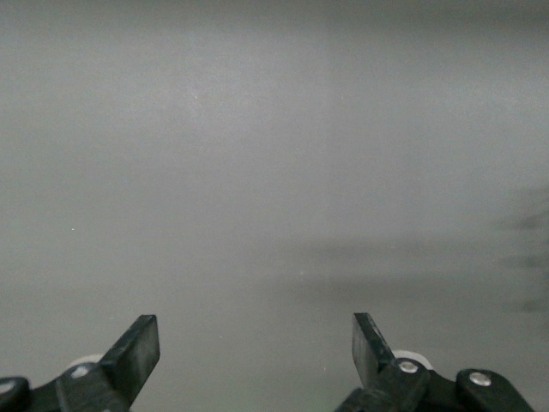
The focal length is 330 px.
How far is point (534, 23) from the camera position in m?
0.50

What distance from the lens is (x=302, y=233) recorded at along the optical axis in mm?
550

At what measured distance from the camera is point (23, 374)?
1.952 ft

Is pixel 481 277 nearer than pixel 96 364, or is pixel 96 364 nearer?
pixel 96 364

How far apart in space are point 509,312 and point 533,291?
0.05 metres

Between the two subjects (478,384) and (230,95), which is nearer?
(478,384)

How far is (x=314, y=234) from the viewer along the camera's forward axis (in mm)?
550

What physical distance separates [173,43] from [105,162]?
0.711 ft

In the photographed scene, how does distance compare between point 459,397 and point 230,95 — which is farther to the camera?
point 230,95

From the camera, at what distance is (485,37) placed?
1.644 feet

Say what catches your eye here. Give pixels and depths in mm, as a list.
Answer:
- table (256, 344): 582 mm

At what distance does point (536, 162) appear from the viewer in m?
0.53

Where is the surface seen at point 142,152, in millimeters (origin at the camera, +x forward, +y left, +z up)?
(533, 216, 92)

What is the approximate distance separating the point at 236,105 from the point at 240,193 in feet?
0.46

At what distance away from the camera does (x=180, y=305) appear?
0.57 metres

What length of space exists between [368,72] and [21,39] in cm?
53.6

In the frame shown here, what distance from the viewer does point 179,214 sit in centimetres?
54.7

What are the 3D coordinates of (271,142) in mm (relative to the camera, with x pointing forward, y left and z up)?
(528, 9, 106)
